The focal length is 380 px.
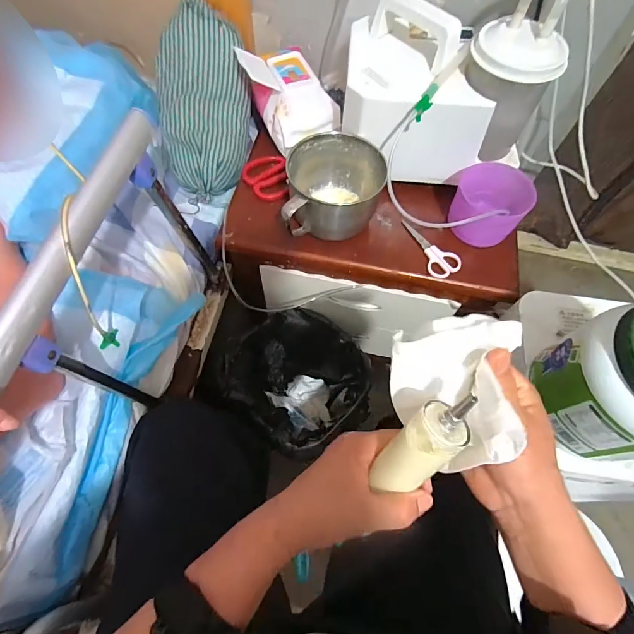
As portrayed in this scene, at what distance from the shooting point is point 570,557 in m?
0.256

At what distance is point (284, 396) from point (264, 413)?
0.181 metres

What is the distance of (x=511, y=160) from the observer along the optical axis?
578 mm

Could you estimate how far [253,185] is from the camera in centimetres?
62.7

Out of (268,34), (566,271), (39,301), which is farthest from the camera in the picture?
(566,271)

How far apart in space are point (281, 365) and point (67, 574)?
19.83 inches

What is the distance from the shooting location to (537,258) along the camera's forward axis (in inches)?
42.71

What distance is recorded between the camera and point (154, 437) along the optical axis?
19.72 inches

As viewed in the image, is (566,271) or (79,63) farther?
(566,271)

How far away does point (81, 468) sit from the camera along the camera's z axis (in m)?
0.434

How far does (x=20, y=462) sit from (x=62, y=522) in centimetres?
9.7

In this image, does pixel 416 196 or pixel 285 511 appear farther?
pixel 416 196

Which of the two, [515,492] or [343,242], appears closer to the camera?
[515,492]

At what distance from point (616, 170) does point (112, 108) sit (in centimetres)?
112.0

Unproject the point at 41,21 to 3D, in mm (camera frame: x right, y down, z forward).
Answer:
(-447, -479, 611)

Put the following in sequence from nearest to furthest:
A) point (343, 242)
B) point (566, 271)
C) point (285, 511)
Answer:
1. point (285, 511)
2. point (343, 242)
3. point (566, 271)

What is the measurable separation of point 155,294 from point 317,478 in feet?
1.326

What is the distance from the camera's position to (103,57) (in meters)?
0.623

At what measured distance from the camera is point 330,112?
0.615 meters

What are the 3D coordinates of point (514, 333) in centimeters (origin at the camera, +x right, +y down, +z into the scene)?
(14.3, 1.2, 27.3)

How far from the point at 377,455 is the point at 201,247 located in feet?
1.516

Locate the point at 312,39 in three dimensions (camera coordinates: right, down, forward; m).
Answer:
(-0.009, -0.526, 0.714)

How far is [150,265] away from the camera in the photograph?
1.974ft
